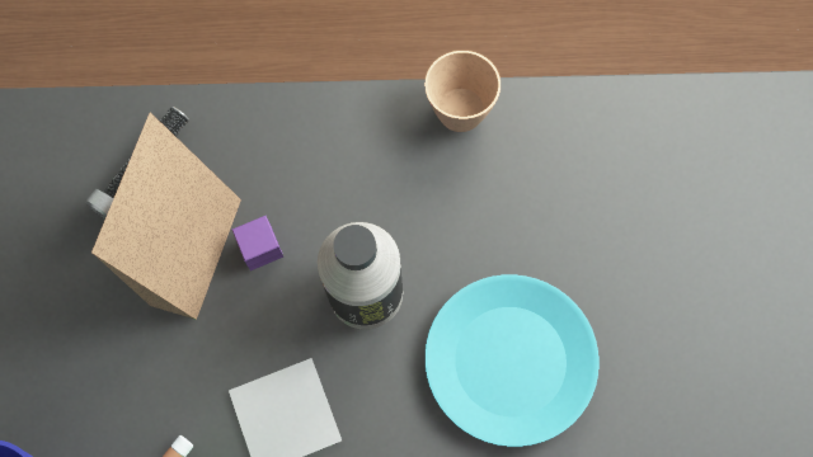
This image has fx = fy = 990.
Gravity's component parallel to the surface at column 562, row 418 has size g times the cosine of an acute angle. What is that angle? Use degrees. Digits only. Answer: 62
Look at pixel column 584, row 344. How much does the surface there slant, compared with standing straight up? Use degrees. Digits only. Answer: 61
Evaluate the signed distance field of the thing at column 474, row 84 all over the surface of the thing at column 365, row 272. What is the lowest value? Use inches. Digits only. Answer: 4.8
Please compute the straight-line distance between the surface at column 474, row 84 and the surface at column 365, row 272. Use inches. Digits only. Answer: 9.3
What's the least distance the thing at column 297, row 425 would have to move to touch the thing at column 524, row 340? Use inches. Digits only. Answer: 3.2
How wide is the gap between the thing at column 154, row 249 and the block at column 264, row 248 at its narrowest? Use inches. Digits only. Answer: 0.4
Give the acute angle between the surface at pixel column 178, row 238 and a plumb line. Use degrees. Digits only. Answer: 15
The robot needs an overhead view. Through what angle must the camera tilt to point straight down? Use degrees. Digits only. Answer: 18
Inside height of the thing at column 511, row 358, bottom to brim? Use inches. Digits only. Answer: 0.5
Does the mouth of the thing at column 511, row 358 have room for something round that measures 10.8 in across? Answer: No.
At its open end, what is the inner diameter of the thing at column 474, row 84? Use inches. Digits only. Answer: 2.3
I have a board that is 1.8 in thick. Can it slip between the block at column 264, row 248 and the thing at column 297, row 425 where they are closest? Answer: Yes.
